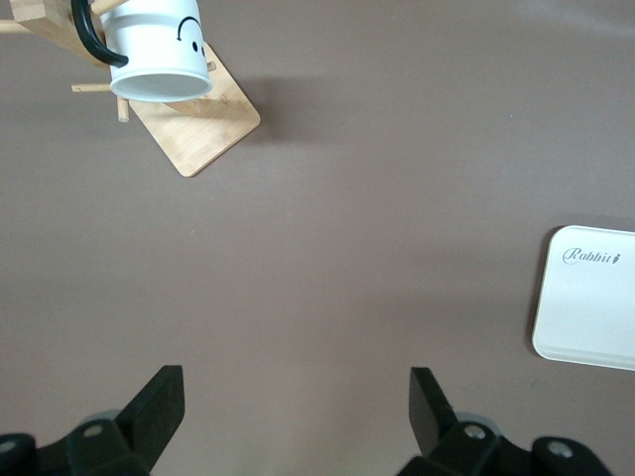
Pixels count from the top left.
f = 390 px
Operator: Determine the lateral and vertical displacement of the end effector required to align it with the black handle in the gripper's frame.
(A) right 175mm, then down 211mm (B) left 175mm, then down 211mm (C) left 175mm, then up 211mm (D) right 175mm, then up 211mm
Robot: C
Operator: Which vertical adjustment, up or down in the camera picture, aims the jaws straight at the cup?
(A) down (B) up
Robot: B
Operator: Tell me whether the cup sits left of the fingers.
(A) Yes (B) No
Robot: A
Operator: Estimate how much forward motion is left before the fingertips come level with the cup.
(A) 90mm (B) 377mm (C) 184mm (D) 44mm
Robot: C
